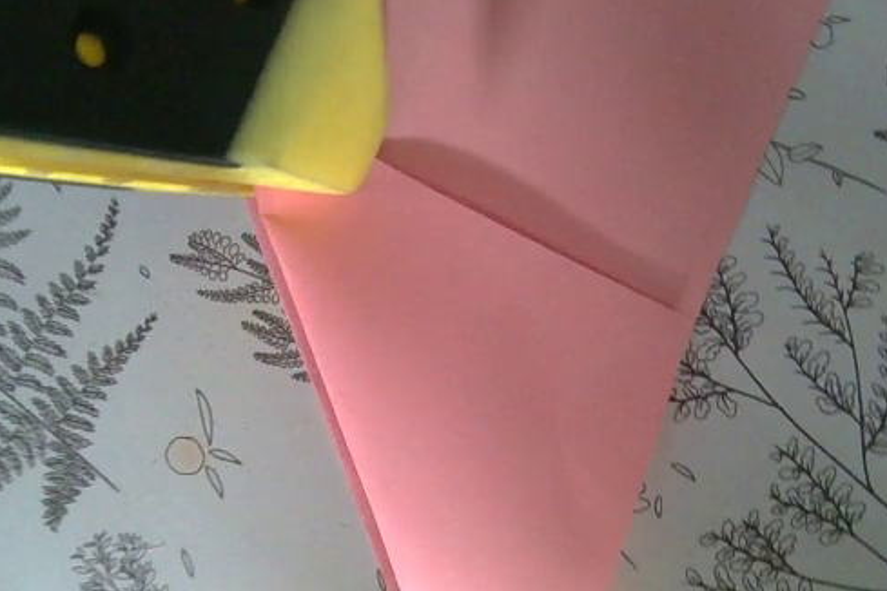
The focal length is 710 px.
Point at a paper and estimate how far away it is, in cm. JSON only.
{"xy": [592, 87], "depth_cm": 14.4}
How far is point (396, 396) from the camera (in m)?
0.141
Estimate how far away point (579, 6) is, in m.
0.147
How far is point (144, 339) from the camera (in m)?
0.151
